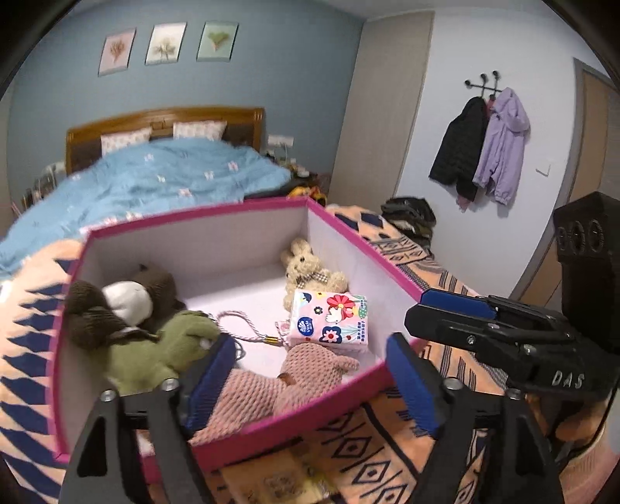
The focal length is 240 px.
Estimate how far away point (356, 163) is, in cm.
201.9
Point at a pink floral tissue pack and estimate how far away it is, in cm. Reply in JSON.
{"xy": [329, 321], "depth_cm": 21.6}
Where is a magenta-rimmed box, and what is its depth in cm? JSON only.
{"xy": [354, 266], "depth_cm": 26.8}
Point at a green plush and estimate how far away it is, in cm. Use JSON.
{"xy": [162, 349], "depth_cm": 15.4}
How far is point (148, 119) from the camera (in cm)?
122.1
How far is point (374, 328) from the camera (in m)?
0.254
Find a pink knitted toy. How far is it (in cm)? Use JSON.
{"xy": [271, 384], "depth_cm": 15.9}
